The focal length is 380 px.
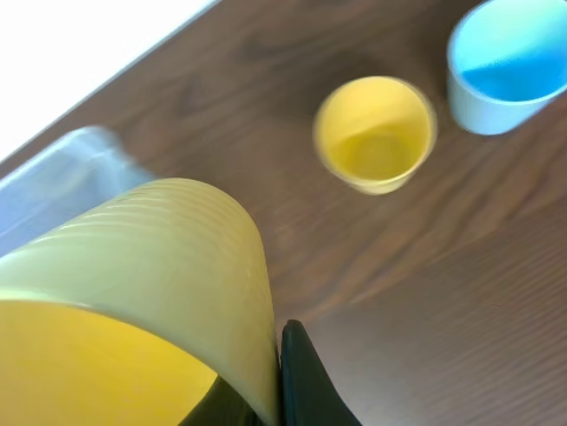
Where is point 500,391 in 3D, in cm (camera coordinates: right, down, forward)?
(15.9, 13.1, 28.6)

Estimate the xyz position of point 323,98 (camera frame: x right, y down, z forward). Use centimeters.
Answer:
(3.7, -10.8, 36.3)

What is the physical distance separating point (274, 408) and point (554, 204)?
31.5 cm

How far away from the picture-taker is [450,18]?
34.1 cm

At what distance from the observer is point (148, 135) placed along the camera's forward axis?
1.359 feet

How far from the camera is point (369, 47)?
35.8cm

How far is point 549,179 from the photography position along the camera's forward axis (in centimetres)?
29.9

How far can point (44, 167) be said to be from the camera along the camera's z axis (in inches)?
11.06

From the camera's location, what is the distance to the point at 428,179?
32.4 cm

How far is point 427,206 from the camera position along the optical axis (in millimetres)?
321

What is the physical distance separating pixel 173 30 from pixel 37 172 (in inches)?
9.35

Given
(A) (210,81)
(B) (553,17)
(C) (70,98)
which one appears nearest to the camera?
(B) (553,17)

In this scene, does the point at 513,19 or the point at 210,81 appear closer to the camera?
the point at 513,19

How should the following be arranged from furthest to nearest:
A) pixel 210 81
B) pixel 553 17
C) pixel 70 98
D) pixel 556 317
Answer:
pixel 70 98 > pixel 210 81 > pixel 556 317 > pixel 553 17

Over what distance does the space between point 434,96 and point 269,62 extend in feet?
0.53

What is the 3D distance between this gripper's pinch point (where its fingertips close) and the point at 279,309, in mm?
252

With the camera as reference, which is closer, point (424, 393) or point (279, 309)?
point (424, 393)

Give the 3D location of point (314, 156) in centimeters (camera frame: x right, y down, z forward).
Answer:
(2.9, -5.2, 35.6)

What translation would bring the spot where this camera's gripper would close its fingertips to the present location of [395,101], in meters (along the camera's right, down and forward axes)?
(0.085, -0.116, 0.187)

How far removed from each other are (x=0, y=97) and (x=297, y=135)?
1.019 feet

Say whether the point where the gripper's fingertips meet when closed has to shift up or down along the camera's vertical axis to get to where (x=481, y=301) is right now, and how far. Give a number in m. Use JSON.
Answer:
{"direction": "down", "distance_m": 0.033}

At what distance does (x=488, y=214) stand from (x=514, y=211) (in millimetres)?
18

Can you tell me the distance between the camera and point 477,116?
0.28m

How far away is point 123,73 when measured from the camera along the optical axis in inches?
17.29

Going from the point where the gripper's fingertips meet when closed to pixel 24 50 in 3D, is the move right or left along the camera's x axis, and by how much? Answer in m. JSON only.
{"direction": "left", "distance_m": 0.241}

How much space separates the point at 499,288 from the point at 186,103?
1.113 ft

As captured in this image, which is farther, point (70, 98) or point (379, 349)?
point (70, 98)
